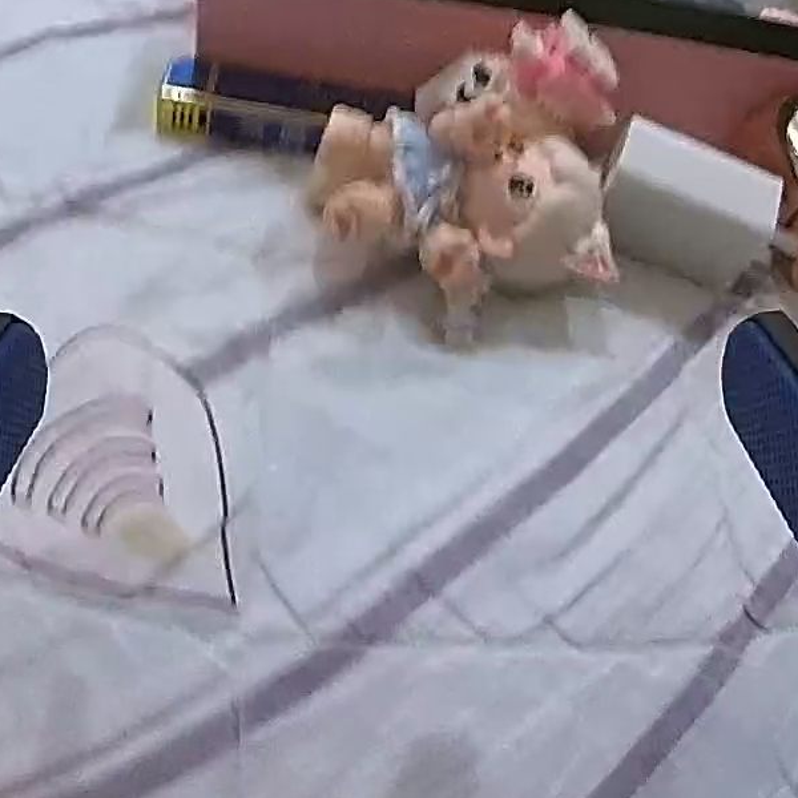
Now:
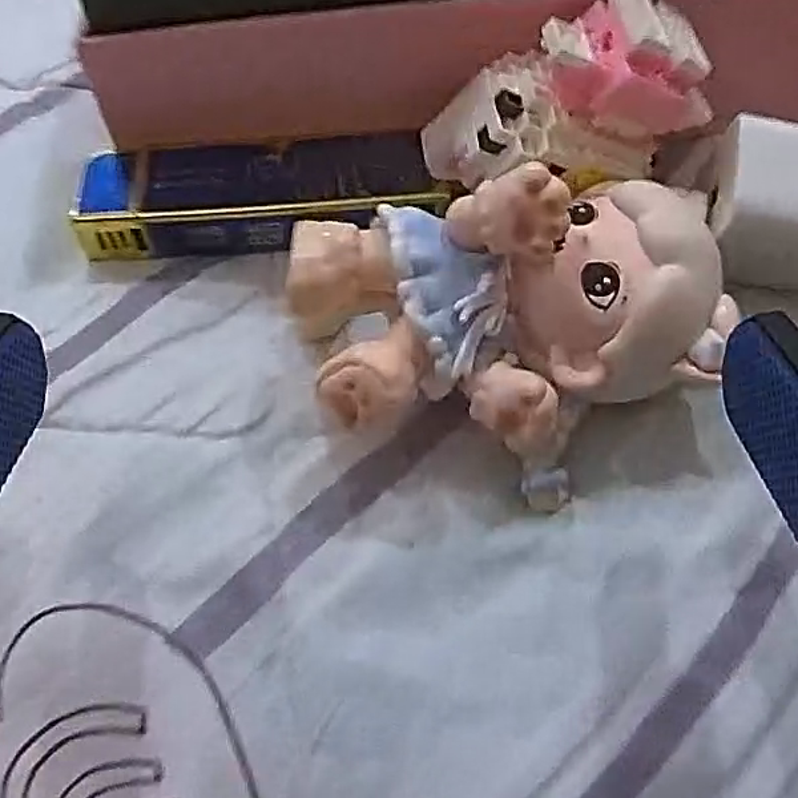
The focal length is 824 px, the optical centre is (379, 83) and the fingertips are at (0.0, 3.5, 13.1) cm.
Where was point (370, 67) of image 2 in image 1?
[389, 40]
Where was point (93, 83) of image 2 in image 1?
[190, 6]
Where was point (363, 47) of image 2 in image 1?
[388, 25]
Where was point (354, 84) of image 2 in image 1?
[375, 49]
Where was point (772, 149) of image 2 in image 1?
[651, 143]
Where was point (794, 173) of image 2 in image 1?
[663, 161]
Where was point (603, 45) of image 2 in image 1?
[550, 48]
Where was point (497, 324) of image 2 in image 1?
[448, 202]
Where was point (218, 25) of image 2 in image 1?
out of view
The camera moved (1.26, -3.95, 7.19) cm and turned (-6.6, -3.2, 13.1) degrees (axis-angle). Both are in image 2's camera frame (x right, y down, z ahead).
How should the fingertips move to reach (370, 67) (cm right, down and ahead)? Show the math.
Match in image 1: (389, 40)
Lens distortion: small
Corrected for the turn = (389, 40) rotated by (6.6, 3.2, -13.1) degrees = (414, -62)
Shift in y = -62 − 67 = -129 px
Pixels from centre = -62 − 83 = -145 px
Depth = (focal length × move down − pixels from centre × move ahead) / shift = (824 × (-3.95) − (-145) × 7.19) / (-129) = (-3254.8 − (-1042.55)) / (-129) = -2212.25 / (-129) = 17.1 cm
Right of the camera = (x − centre x) × depth / focal length = (370 − 379) × 17.1 / 824 = -0.2 cm
Down from the camera = (y − centre y) × depth / focal length = (67 − 83) × 17.1 / 824 = -0.3 cm
From the fingertips = (right, down, depth) − fingertips = (-0.2, -0.3, 17.1) − (0.0, 3.5, 13.1) = (-0.2, -3.8, 4.0) cm
Between the fingers? no
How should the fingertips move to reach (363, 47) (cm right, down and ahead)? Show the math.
Match in image 1: (388, 25)
Lens distortion: small
Corrected for the turn = (388, 25) rotated by (6.6, 3.2, -13.1) degrees = (410, -77)
Shift in y = -77 − 47 = -124 px
Pixels from centre = -77 − 83 = -160 px
Depth = (focal length × move down − pixels from centre × move ahead) / shift = (824 × (-3.95) − (-160) × 7.19) / (-124) = (-3254.8 − (-1150.4)) / (-124) = -2104.4 / (-124) = 17.0 cm
Right of the camera = (x − centre x) × depth / focal length = (363 − 379) × 17.0 / 824 = -0.3 cm
Down from the camera = (y − centre y) × depth / focal length = (47 − 83) × 17.0 / 824 = -0.7 cm
From the fingertips = (right, down, depth) − fingertips = (-0.3, -0.7, 17.0) − (0.0, 3.5, 13.1) = (-0.3, -4.2, 3.9) cm
Between the fingers? no
